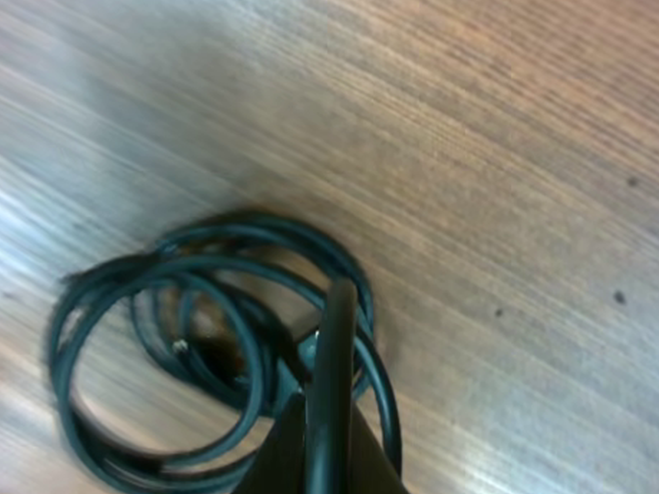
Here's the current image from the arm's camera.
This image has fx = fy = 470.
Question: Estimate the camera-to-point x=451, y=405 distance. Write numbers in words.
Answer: Twenty centimetres.

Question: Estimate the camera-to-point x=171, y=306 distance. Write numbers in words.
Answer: Twenty-one centimetres.

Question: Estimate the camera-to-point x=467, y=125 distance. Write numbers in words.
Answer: Seventeen centimetres.

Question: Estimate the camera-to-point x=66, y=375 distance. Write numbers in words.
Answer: Twenty-one centimetres.

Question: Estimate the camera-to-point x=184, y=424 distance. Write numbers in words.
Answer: Twenty-three centimetres.

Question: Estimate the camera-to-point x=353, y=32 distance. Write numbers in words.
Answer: Seventeen centimetres.

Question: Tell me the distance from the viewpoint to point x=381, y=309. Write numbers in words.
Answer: Twenty centimetres.

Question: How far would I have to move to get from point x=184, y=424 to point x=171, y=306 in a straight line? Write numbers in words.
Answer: Six centimetres.

